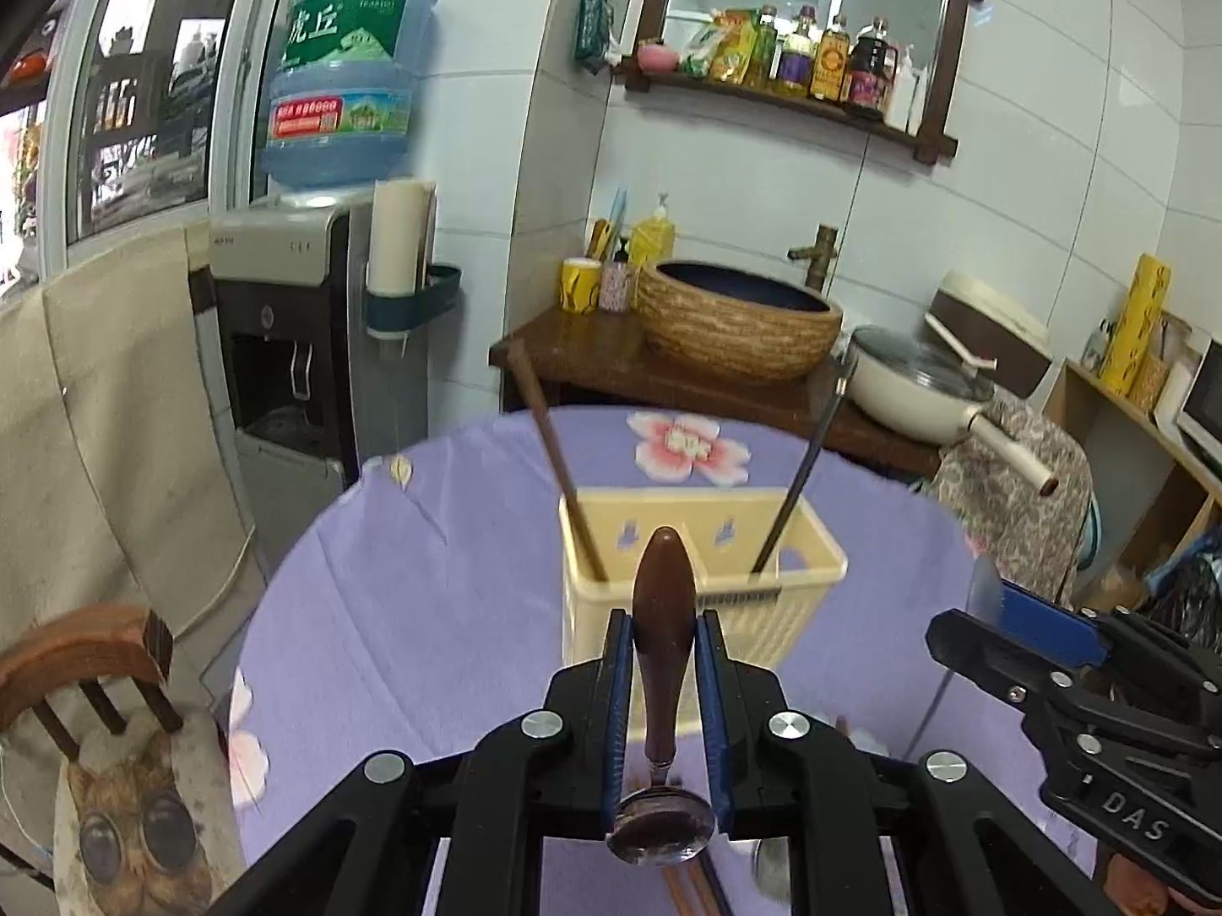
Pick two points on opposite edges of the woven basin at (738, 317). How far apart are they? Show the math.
Real size ≈ 36.0 cm
Edge pixels: (632, 302), (834, 342)
Apparent size = √((834 − 632)² + (342 − 302)²) = 206 px
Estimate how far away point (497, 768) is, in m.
0.06
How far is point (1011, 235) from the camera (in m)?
0.93
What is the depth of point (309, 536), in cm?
39.0
